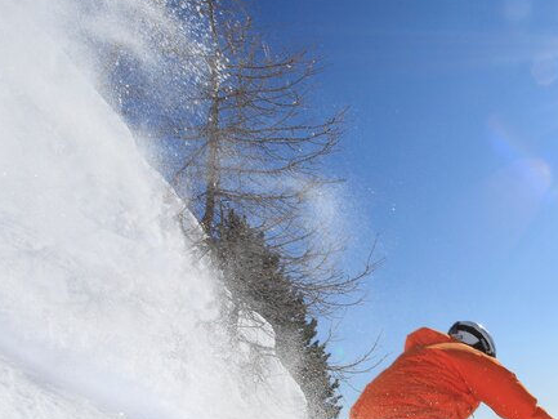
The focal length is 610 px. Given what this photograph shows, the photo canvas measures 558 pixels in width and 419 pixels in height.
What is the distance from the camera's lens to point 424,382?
4315 mm

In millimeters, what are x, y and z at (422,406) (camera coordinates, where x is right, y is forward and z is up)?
(1045, 4272, -1440)

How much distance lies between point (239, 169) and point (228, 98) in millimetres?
1143

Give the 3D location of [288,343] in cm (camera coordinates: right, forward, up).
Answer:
(30, 1273, -276)

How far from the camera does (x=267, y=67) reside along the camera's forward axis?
34.0 feet

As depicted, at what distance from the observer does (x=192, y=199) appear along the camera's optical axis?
424 inches

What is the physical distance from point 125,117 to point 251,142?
72.0 inches

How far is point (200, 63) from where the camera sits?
10.7 m

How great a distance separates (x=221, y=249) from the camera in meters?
9.76

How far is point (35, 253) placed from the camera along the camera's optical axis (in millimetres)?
4621

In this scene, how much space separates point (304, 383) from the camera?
610 inches

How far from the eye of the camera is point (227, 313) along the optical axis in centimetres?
850

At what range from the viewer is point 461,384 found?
4.33m

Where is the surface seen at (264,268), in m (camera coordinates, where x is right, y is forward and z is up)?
(-0.11, 10.29, -0.99)
